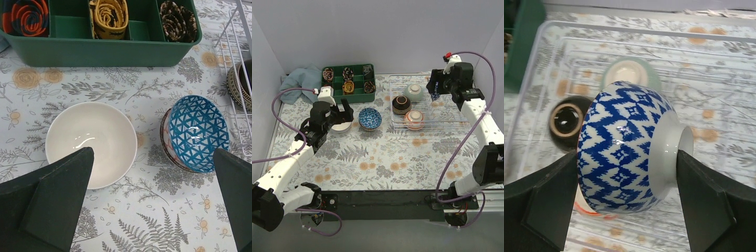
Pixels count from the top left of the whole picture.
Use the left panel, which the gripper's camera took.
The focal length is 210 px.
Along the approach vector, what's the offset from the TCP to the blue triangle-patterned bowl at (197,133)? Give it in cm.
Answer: 13.9 cm
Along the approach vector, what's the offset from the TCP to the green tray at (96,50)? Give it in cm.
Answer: 21.2 cm
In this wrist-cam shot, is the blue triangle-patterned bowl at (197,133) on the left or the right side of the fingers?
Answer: right
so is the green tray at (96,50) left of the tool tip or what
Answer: yes
